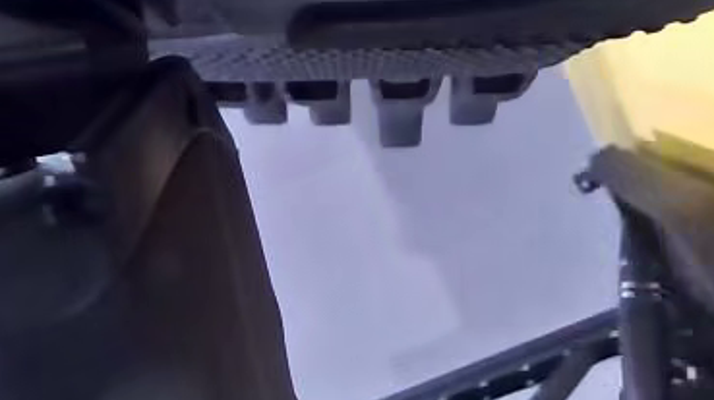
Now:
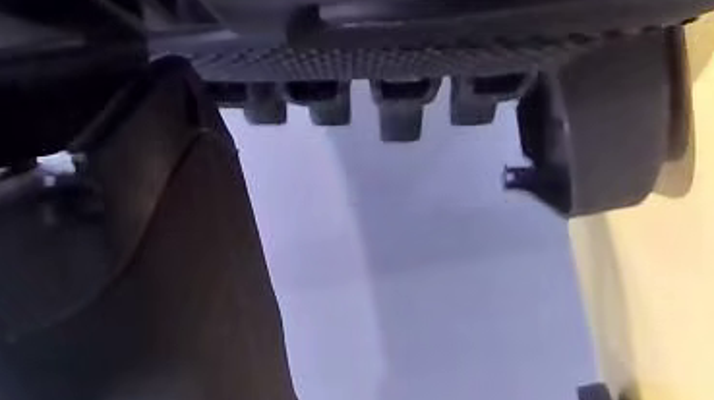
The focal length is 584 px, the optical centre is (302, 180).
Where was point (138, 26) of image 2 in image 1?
on the gripper
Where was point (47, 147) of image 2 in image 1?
on the gripper
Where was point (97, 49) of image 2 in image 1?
on the gripper
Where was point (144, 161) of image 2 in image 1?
on the gripper
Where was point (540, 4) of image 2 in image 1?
on the gripper
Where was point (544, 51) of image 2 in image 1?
on the gripper
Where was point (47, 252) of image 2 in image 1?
on the gripper
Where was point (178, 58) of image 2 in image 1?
on the gripper
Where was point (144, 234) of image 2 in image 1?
on the gripper
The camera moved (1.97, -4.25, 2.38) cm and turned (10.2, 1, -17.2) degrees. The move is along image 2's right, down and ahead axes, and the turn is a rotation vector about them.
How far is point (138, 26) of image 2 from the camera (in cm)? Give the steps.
Match in image 1: it moves with the camera, so can't triangulate
Depth by eye ≈ 6.8 cm
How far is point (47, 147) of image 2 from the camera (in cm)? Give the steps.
Match in image 1: it moves with the camera, so can't triangulate
Depth by eye ≈ 6.7 cm
